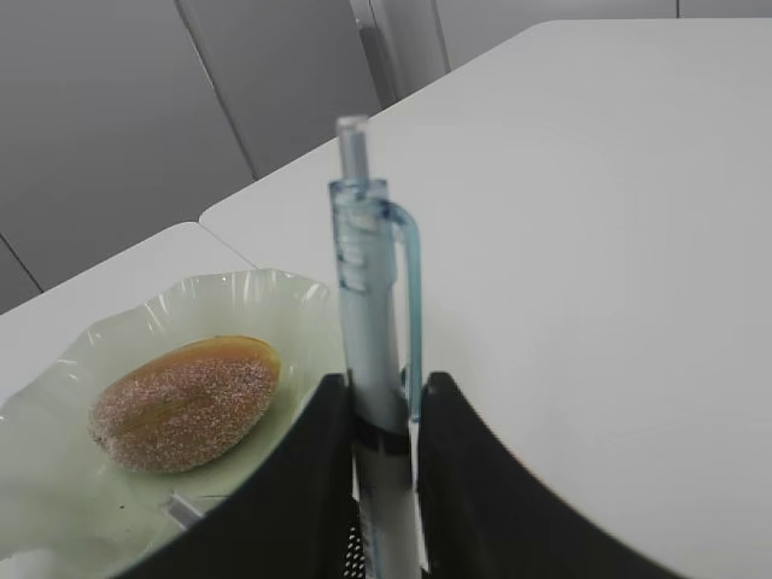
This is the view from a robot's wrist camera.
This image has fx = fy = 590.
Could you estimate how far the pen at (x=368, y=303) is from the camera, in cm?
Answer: 10.4
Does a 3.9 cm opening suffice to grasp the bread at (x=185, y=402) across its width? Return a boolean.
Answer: false
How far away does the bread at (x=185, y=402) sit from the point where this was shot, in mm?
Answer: 324
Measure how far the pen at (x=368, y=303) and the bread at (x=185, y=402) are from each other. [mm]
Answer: 254
